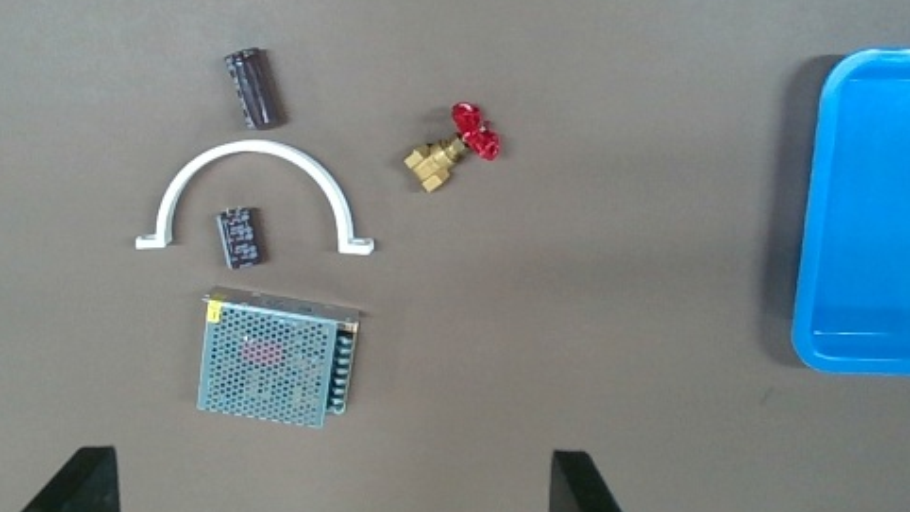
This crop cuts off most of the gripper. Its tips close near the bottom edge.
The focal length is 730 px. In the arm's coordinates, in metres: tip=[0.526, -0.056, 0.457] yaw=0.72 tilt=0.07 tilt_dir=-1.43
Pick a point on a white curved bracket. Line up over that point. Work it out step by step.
White curved bracket: pixel (346, 244)
Where the gripper would land: (389, 206)
Error right in the image ≈ -0.036 m
Error up in the image ≈ -0.029 m
Image right, in the arm's axes = (cos(yaw), sin(yaw)) = (cos(0.72), sin(0.72)) = (0.752, 0.659)
Image up, in the arm's axes = (-sin(yaw), cos(yaw)) = (-0.659, 0.752)
Move = error right · image right + error up · image up = -0.036 · (0.752, 0.659) + (-0.029) · (-0.659, 0.752) = (-0.008, -0.046) m
Goal = tip + move = (0.526, -0.056) + (-0.008, -0.046) = (0.518, -0.102) m
Distance to move = √((-0.008)² + (-0.046)²) = 0.047 m
Lined up before moving (within 0.02 m)? 0.047 ≥ 0.02, so no
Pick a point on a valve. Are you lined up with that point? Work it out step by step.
Valve: pixel (431, 159)
Where the gripper would land: (389, 206)
Error right in the image ≈ 0.036 m
Error up in the image ≈ 0.041 m
Image right, in the arm's axes = (cos(yaw), sin(yaw)) = (cos(0.72), sin(0.72)) = (0.752, 0.659)
Image up, in the arm's axes = (-sin(yaw), cos(yaw)) = (-0.659, 0.752)
Move = error right · image right + error up · image up = 0.036 · (0.752, 0.659) + 0.041 · (-0.659, 0.752) = (0.000, 0.055) m
Goal = tip + move = (0.526, -0.056) + (0.000, 0.055) = (0.526, -0.001) m
Distance to move = √(0.000² + 0.055²) = 0.055 m
Lined up (within 0.02 m)? 0.055 ≥ 0.02, so no
